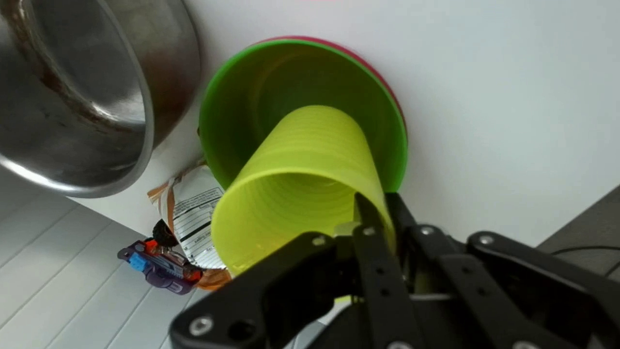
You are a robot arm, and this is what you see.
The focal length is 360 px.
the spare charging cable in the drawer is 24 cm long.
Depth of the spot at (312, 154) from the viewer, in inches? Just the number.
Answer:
5.7
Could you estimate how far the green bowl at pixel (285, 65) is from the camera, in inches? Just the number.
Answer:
8.7
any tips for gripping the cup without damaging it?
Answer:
squeeze it gently by its side wall, since too much force could bend thin plastic.
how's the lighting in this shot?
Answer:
dim and a bit uneven
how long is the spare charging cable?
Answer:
the spare charging cable is 24 cm long.
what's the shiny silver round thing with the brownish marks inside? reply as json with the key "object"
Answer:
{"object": "metal pot"}
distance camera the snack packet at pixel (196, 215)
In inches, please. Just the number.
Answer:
10.5
